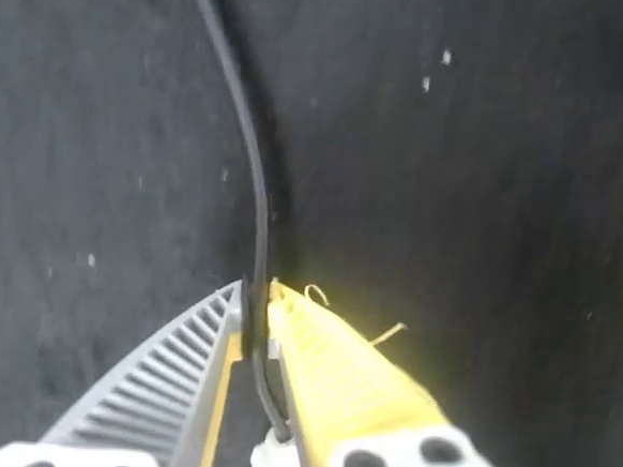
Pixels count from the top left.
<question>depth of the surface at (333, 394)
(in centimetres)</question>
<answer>about 8.9 cm</answer>
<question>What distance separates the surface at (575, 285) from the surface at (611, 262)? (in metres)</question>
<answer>about 0.010 m</answer>
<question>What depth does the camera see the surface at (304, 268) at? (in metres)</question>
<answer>about 0.119 m</answer>
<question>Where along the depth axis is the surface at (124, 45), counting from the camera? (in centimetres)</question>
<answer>about 10.0 cm</answer>
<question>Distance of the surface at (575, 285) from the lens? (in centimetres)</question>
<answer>about 12.6 cm</answer>
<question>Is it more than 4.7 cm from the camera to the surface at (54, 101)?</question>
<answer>yes</answer>
